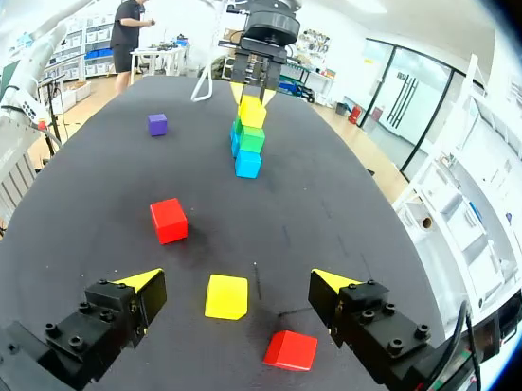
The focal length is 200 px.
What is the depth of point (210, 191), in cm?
25.5
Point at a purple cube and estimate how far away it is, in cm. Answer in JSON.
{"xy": [157, 121], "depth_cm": 30.0}
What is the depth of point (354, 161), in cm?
43.9
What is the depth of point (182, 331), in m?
0.136
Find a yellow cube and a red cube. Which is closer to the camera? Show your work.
Yellow cube: pixel (226, 292), depth ≈ 14.2 cm
Red cube: pixel (170, 221), depth ≈ 17.5 cm
Comparison: 14.2 < 17.5
Closer: yellow cube
